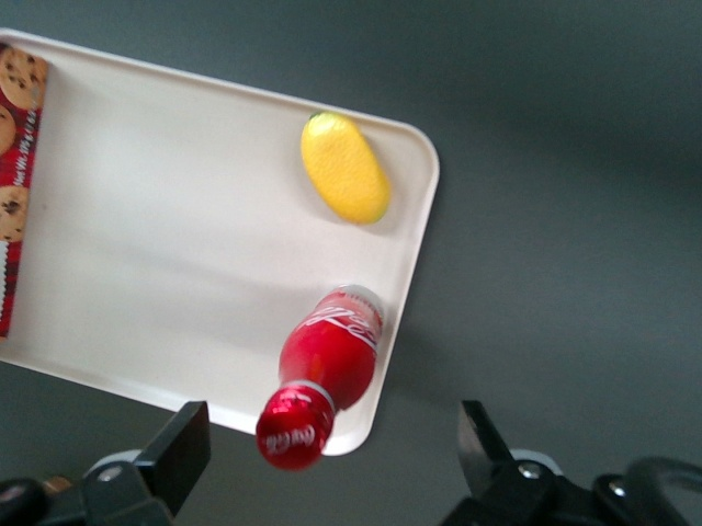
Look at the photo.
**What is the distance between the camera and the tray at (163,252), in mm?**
Along the camera's viewing axis, the tray at (163,252) is 349mm out.

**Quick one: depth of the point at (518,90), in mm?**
From the lens, the point at (518,90) is about 312mm away.

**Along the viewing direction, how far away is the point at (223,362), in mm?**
The distance between the camera and the point at (223,362) comes out to 356mm.

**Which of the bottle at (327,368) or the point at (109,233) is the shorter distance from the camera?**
Comparing the bottle at (327,368) with the point at (109,233), the nearer to the camera is the bottle at (327,368).

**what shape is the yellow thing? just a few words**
oval, like a lemon

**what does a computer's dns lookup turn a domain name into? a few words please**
an ip address

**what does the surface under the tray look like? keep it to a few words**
plain, dark grey

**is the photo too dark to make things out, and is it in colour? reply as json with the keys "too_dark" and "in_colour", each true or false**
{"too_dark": false, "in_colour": true}

